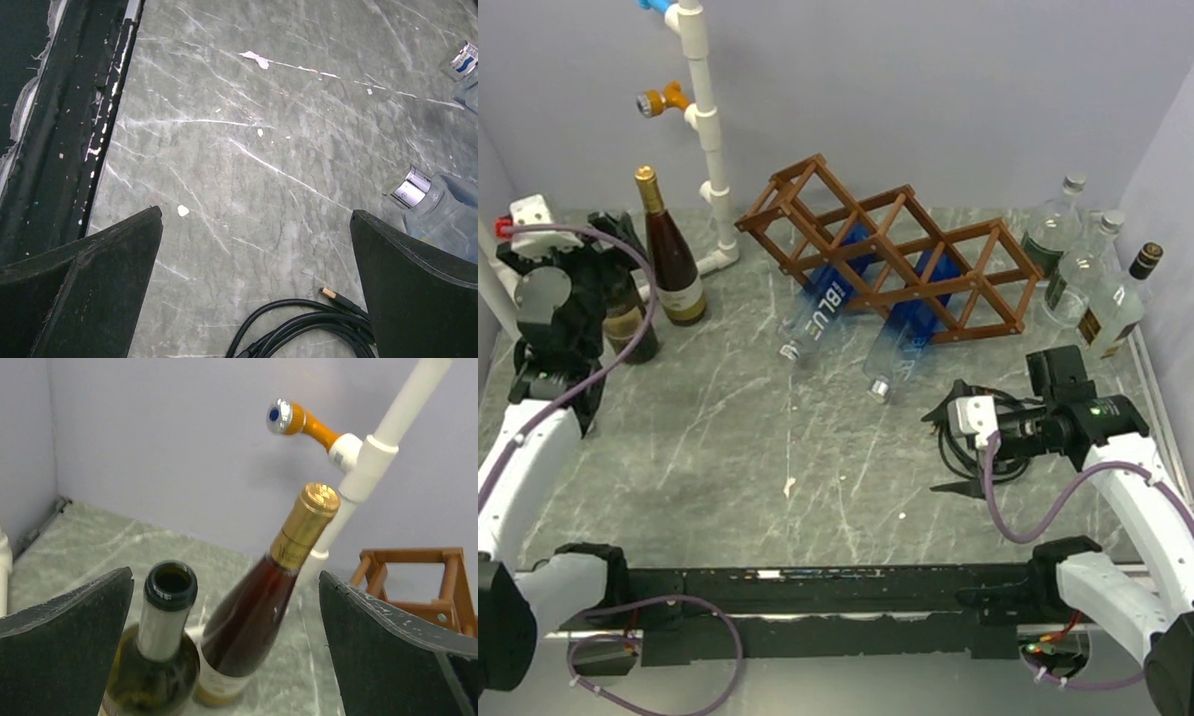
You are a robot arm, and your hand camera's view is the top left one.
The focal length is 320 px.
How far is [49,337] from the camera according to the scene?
0.079m

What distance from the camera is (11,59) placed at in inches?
11.61

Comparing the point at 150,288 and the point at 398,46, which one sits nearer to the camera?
the point at 150,288

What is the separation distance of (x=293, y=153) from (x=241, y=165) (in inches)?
2.15

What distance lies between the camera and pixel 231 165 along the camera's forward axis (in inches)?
12.12

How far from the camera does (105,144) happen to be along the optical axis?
294 millimetres

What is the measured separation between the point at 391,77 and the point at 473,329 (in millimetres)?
371

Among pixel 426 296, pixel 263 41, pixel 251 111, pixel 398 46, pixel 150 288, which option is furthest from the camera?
pixel 398 46

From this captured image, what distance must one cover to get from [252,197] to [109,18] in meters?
0.224

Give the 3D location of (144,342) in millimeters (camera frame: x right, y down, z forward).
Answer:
(-74, 129, 260)

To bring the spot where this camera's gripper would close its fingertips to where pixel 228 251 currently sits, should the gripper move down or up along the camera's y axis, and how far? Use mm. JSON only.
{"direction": "down", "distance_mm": 46}

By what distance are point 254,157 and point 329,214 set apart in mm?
92

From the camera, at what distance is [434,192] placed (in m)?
0.240

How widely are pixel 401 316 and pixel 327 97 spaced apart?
0.291 metres

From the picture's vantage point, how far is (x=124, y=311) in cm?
11.7

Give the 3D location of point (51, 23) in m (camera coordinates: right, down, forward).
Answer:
(-0.172, -0.143, 0.310)

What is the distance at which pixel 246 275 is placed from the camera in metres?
0.285

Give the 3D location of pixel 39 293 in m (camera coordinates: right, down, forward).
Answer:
(-0.044, 0.026, 0.076)

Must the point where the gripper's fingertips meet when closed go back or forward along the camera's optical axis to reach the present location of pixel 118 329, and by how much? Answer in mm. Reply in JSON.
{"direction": "back", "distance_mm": 37}

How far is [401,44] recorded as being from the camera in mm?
383

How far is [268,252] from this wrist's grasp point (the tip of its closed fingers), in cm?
15.3

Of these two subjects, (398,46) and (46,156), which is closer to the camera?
(46,156)

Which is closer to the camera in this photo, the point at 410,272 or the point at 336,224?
the point at 410,272

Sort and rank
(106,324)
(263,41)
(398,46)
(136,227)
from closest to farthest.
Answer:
(106,324)
(136,227)
(263,41)
(398,46)

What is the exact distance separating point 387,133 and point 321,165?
93 mm

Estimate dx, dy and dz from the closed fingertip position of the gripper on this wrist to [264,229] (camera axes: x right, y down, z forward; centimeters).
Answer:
(1.6, 2.8, 14.9)

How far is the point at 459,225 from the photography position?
230 millimetres
